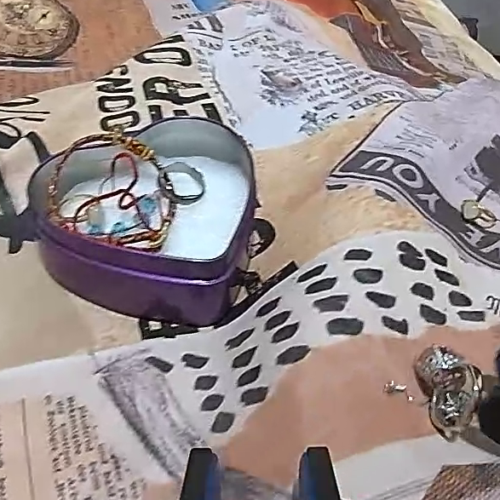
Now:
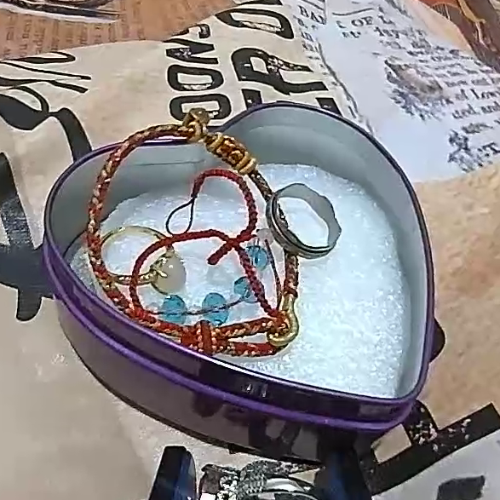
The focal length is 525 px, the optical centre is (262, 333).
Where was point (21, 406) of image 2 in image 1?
[11, 297]
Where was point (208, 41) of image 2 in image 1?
[126, 76]
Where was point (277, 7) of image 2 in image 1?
[180, 43]
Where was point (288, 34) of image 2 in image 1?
[187, 62]
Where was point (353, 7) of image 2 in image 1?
[245, 32]
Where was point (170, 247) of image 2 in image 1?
[98, 202]
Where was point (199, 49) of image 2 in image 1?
[120, 83]
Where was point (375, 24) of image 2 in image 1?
[260, 43]
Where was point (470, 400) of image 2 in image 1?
[282, 263]
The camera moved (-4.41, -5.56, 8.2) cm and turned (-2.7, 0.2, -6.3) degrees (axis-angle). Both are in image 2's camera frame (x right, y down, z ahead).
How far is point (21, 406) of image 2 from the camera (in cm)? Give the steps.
In image 1: (11, 297)
Lens distortion: too large to triangulate
Estimated depth: about 12.3 cm
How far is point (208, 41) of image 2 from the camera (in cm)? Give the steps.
In image 1: (126, 76)
Lens distortion: too large to triangulate
Estimated depth: about 20.6 cm
